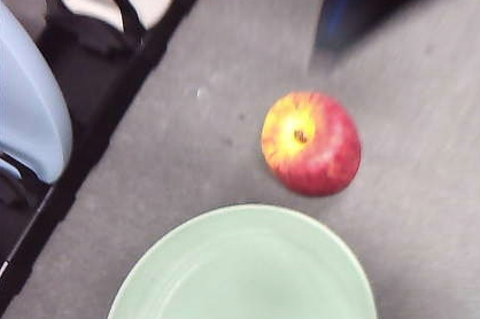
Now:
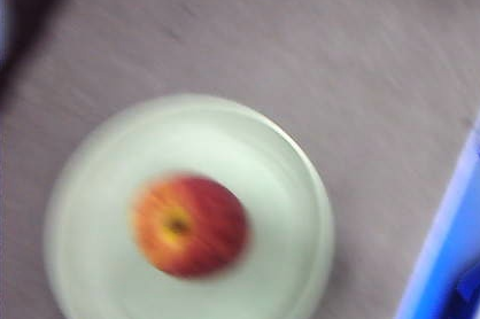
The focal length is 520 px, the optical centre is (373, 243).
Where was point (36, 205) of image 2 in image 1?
[89, 311]
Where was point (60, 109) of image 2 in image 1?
[113, 214]
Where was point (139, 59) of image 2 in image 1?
[187, 161]
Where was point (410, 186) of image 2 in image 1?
[461, 278]
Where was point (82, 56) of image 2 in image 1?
[133, 161]
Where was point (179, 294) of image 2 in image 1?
out of view
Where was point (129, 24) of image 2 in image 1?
[177, 128]
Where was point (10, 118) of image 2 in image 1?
[66, 225]
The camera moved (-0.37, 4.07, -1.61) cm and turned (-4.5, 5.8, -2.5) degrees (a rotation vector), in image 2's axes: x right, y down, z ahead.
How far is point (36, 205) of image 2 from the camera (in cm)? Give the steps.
Match in image 1: (89, 311)
Lens distortion: small
With the camera's turn undone = (89, 311) rotated by (4.5, -5.8, 2.5) degrees = (17, 258)
Disparity in y = 258 - 205 = 53 px
Pixels from centre = 258 - 243 = 15 px
Depth = (focal length * move down - pixels from centre * move ahead) / disparity = (520 * 4.07 - 15 * (-1.61)) / 53 = (2116.4 - (-24.15)) / 53 = 2140.55 / 53 = 40.4 cm
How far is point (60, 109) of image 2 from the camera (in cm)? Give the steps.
Match in image 1: (113, 214)
Lens distortion: small
With the camera's turn undone = (113, 214) rotated by (4.5, -5.8, 2.5) degrees = (43, 156)
Disparity in y = 156 - 109 = 47 px
Pixels from centre = 156 - 243 = -87 px
Depth = (focal length * move down - pixels from centre * move ahead) / disparity = (520 * 4.07 - (-87) * (-1.61)) / 47 = (2116.4 - 140.07) / 47 = 1976.33 / 47 = 42.0 cm
